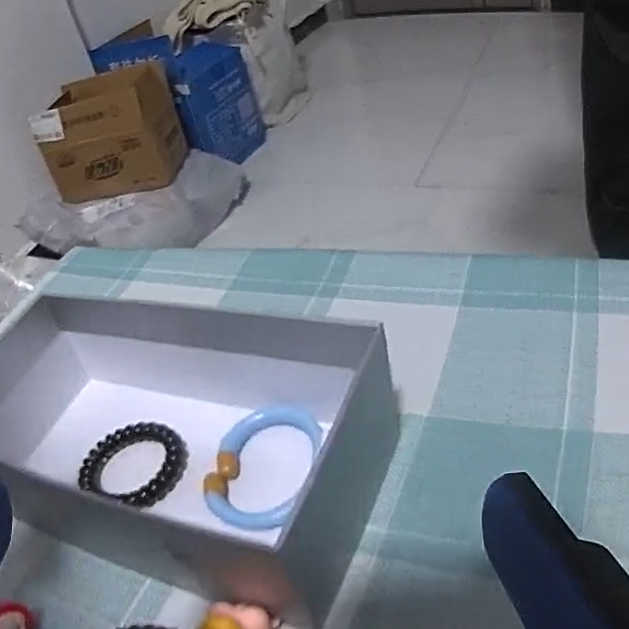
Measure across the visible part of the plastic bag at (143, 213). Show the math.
Physical size ≈ 46.4 cm
Edge pixels: (41, 245), (247, 181)
Size in the image = √((247 - 41)² + (245 - 181)²) = 216 px
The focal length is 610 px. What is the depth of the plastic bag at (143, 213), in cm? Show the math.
Depth = focal length · physical size / size in the image = 610 · 46.4 / 216 = 131.0 cm
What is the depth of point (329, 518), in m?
0.187
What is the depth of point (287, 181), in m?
1.374
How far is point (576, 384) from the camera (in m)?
0.242
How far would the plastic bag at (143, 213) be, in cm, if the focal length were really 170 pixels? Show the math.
Depth = focal length · physical size / size in the image = 170 · 46.4 / 216 = 36.5 cm
